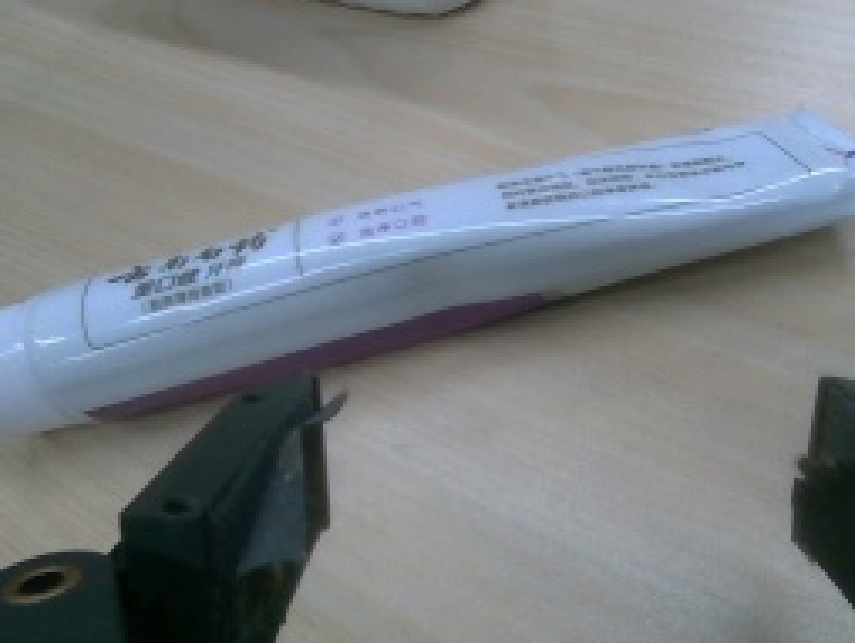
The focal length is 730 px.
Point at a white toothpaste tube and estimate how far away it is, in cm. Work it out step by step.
Pixel: (395, 271)
Opposite edges: (405, 194), (443, 333)
Apparent size = sqrt((443 - 405)**2 + (333 - 194)**2) = 144 px
Physical size ~ 3.0 cm
Distance = focal length * physical size / apparent size = 730 * 3.0 / 144 = 15.2 cm
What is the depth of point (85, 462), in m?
0.163
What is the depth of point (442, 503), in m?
0.145
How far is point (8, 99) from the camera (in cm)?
25.1
